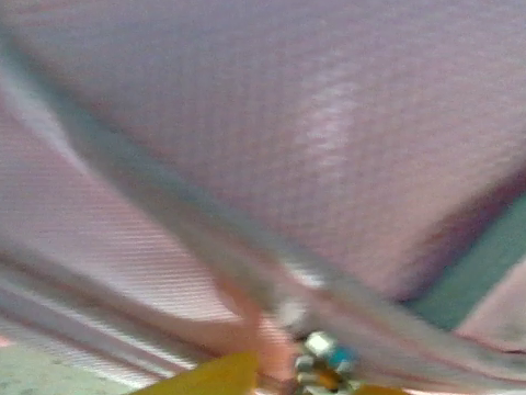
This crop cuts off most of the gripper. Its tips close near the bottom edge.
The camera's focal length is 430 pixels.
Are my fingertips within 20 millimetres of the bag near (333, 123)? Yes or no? No.
